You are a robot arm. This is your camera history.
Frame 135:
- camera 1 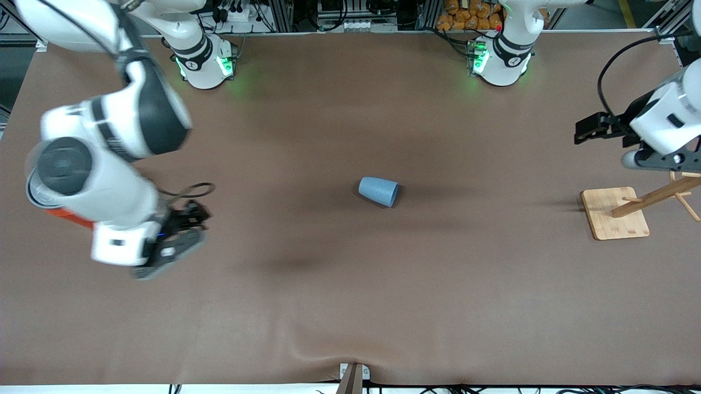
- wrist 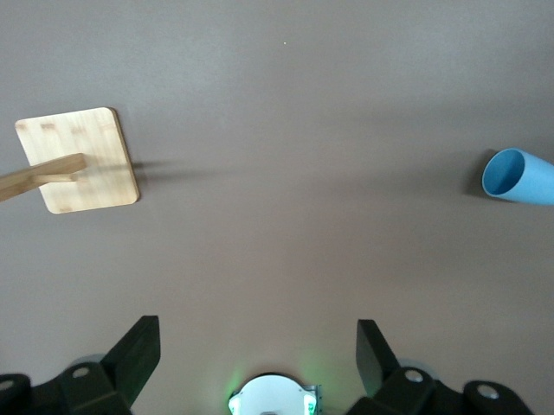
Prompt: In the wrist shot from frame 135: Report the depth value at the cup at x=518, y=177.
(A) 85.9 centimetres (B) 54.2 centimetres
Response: B

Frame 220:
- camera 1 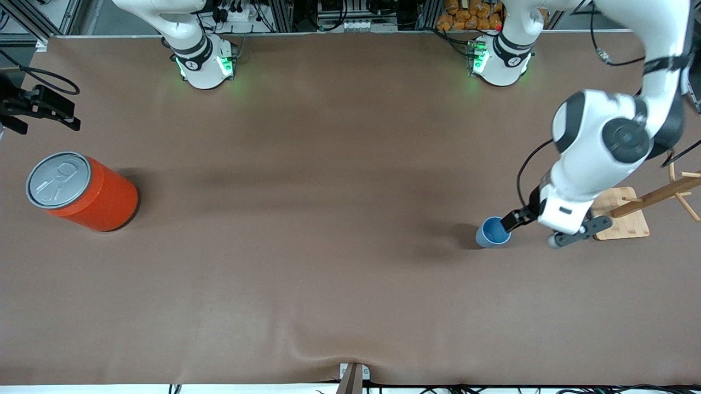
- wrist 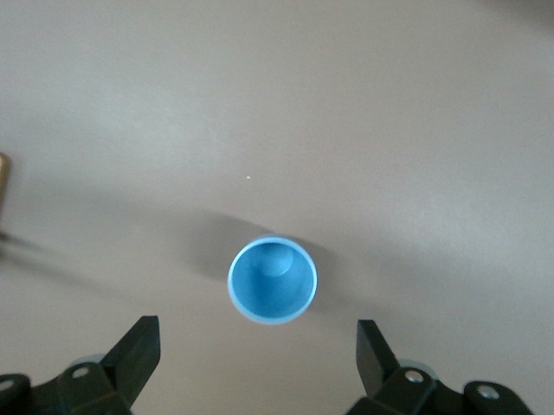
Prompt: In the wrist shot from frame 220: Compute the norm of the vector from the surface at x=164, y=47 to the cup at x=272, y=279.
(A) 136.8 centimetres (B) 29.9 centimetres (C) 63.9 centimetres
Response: B

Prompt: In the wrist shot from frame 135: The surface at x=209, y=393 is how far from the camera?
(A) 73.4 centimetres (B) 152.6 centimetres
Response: A

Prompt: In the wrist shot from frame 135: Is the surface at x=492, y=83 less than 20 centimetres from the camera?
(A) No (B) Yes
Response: A

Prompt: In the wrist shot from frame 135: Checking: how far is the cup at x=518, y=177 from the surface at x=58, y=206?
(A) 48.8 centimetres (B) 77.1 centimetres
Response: B

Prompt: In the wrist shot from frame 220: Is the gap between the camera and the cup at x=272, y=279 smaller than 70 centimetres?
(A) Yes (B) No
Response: A

